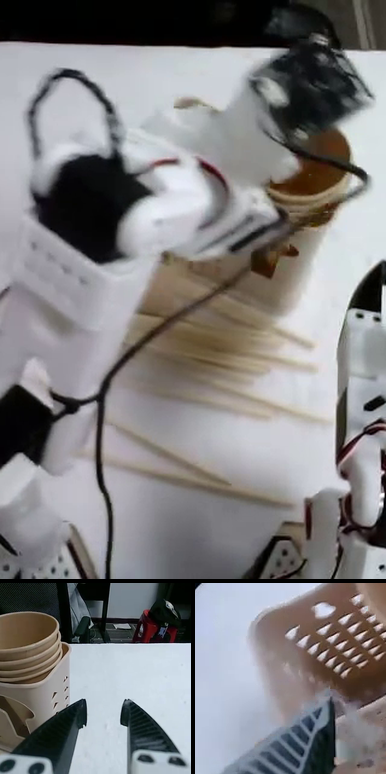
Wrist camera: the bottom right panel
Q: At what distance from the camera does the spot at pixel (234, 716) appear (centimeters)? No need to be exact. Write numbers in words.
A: forty-two centimetres
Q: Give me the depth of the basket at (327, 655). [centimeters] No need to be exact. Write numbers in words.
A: twenty-nine centimetres
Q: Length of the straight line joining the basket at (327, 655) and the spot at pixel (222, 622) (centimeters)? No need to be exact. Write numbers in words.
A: twenty centimetres
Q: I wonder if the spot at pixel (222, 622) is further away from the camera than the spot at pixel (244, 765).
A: yes
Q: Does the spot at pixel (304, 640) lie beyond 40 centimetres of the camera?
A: no
